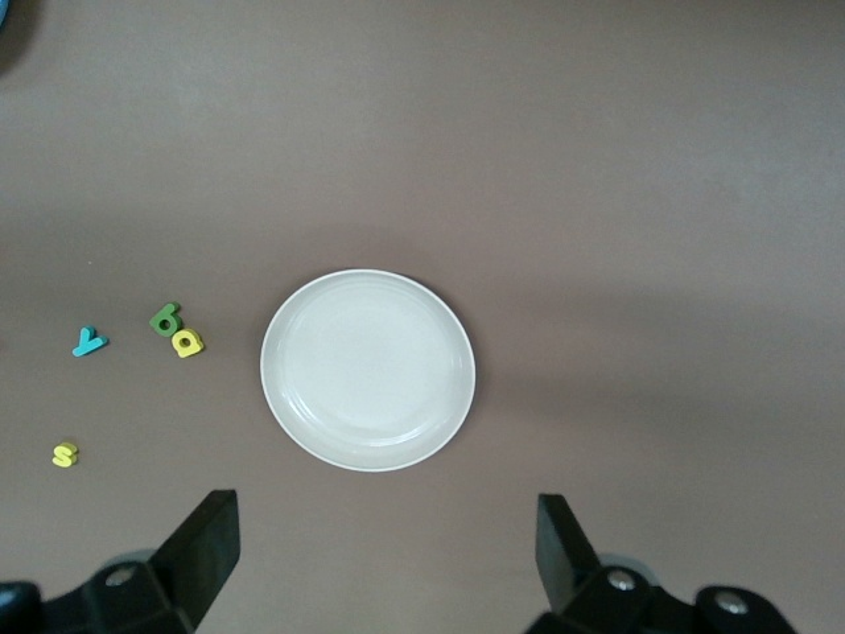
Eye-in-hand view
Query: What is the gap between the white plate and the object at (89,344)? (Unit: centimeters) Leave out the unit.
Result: 16.0
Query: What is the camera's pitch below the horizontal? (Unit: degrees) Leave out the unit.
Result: 75
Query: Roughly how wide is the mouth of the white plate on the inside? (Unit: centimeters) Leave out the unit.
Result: 18.9
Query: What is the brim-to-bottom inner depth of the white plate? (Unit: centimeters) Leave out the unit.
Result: 1.9
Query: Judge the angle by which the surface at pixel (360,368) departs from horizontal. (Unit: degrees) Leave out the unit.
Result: 1
